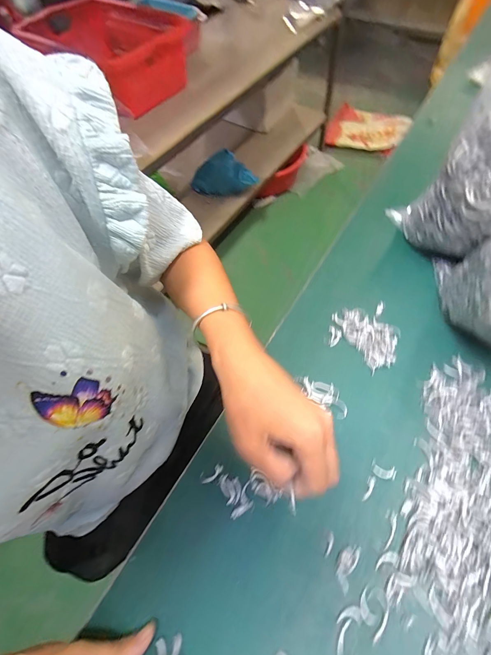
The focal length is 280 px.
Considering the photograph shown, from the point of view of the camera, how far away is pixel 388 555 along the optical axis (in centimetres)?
24.9

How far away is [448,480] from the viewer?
27.0 cm

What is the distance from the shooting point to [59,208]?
0.603 ft

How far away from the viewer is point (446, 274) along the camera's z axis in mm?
371

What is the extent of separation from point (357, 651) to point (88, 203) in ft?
1.292

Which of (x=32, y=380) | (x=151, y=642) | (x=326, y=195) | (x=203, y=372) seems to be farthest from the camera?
(x=326, y=195)

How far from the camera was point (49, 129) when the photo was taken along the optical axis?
167 millimetres

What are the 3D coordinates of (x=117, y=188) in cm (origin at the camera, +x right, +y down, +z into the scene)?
(-9.0, -9.9, 20.2)

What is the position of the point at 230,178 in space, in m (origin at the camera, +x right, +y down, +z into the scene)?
(-0.058, -0.587, 1.110)

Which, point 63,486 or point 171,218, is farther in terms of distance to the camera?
point 171,218

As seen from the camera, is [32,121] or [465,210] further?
[465,210]

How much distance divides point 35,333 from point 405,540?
13.22 inches

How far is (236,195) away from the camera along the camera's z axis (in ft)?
3.888

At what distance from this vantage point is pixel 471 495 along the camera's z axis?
0.262 metres

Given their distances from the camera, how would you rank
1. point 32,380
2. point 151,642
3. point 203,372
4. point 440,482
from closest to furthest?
point 32,380
point 151,642
point 440,482
point 203,372

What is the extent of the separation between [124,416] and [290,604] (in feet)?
0.693

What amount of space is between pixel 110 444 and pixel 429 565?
291 millimetres

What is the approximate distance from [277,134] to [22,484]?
1.606 metres

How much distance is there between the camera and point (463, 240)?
330 mm

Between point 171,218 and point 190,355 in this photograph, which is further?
point 190,355

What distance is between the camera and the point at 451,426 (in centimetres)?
28.8

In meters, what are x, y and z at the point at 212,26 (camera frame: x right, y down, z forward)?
(-0.129, -1.197, 1.113)

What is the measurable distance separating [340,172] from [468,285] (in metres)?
1.362
